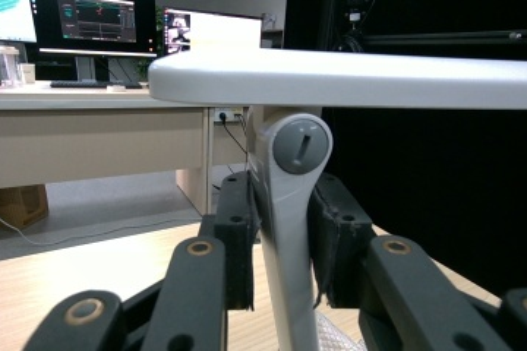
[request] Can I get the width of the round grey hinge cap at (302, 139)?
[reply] 1.4 centimetres.
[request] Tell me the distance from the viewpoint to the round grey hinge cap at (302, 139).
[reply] 7.6 centimetres.
